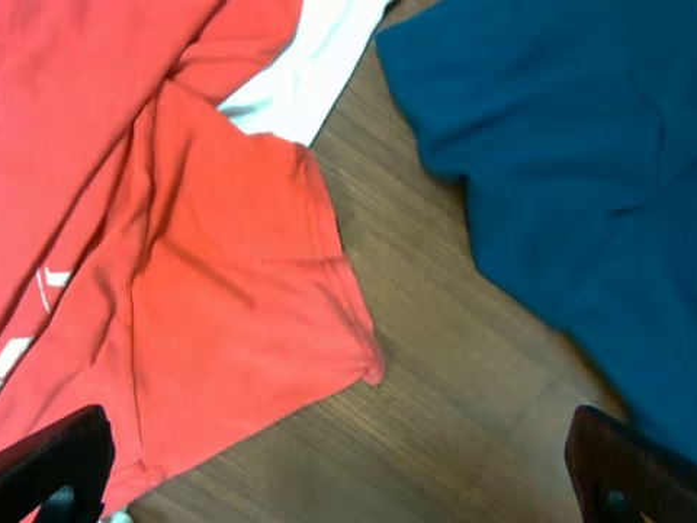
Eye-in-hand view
The sideways correction needed to align the end effector with the blue cloth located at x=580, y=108 is 13.8 centimeters right.
In camera coordinates, the blue cloth has a depth of 27.3 centimeters.
